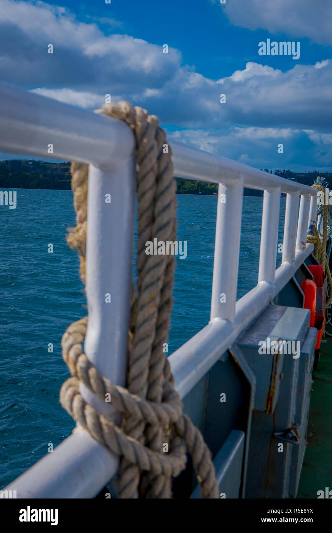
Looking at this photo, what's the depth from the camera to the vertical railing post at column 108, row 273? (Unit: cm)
98.7cm
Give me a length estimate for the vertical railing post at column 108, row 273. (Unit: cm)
32.9cm
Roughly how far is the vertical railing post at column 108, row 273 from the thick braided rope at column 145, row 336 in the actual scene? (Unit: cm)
10.5cm
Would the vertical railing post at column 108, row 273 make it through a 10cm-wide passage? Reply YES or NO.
YES
